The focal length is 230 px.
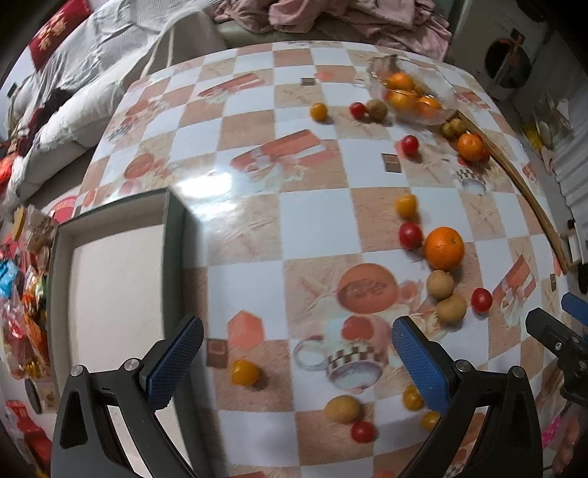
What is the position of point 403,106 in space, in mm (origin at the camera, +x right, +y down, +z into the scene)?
(128, -173, 208)

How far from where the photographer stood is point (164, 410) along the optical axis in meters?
0.14

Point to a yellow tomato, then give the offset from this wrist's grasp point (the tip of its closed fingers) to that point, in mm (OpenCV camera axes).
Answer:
(245, 372), offset (-37, 54, 16)

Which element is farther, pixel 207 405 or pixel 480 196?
pixel 480 196

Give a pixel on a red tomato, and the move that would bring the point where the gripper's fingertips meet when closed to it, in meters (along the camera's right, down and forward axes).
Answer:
(411, 235), offset (0.095, -0.047, 0.040)

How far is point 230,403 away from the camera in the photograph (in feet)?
0.50

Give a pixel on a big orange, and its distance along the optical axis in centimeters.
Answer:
(444, 248), 15.5 centimeters

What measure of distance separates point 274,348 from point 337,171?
0.17m

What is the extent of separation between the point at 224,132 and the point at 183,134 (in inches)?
2.35

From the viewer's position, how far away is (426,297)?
0.562ft

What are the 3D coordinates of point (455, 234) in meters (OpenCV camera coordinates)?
(0.134, -0.014, 0.156)

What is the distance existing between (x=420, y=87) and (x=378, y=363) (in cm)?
36.7

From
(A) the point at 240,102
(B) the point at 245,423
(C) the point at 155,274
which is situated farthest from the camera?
(A) the point at 240,102

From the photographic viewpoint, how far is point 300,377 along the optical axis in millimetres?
158

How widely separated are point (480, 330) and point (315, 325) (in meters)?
0.17

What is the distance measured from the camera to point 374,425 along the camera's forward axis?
0.14 metres

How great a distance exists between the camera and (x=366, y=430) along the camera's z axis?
0.425 feet

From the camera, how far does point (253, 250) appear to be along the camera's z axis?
0.19 m

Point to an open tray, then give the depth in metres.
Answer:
[110,279], 0.182 metres

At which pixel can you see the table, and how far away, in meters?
(257,228), 0.194 meters

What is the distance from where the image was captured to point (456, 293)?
0.558 feet

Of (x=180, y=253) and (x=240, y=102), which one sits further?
(x=240, y=102)
